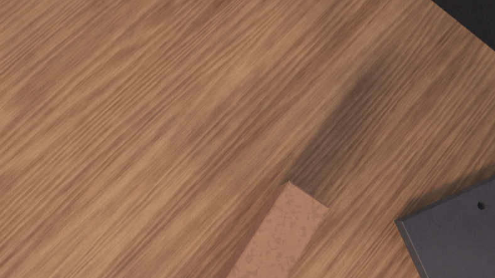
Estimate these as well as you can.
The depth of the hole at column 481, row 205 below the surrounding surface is 5mm.
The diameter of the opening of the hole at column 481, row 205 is 5mm.
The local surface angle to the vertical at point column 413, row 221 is 90°.
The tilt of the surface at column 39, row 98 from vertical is 90°.
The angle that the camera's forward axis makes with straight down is 12°.
